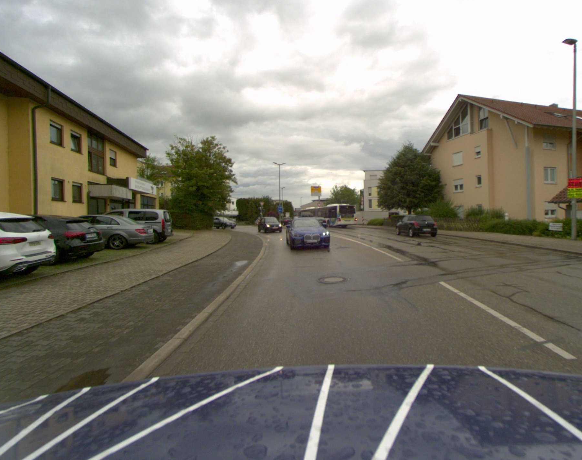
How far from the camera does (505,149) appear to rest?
898 inches

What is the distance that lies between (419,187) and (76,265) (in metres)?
28.2

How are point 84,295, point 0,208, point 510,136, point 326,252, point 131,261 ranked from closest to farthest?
1. point 84,295
2. point 131,261
3. point 326,252
4. point 0,208
5. point 510,136

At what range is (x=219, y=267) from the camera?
33.9 ft

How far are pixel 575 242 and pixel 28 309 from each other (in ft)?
57.5

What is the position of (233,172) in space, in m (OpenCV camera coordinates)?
(-6.37, -6.79, 35.52)

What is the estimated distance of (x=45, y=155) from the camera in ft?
50.5

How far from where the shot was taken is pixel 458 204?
91.6ft

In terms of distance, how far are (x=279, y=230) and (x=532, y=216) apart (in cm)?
2137

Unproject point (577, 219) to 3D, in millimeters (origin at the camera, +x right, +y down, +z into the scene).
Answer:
(14679, -533, 13018)

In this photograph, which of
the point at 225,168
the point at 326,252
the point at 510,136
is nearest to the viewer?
the point at 326,252

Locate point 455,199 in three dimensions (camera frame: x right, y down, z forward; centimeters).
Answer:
(1732, -315, 2839)

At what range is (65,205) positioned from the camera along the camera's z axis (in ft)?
55.3

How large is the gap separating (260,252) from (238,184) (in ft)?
83.2

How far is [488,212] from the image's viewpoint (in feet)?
71.8

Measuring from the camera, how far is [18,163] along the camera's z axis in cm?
1439

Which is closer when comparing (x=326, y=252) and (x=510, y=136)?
(x=326, y=252)

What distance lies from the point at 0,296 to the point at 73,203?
12576mm

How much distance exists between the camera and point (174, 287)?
753 cm

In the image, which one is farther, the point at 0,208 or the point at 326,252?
the point at 0,208

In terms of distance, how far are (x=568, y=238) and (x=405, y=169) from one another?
18905 millimetres

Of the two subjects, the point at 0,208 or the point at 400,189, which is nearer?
the point at 0,208

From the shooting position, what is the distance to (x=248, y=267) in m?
10.2
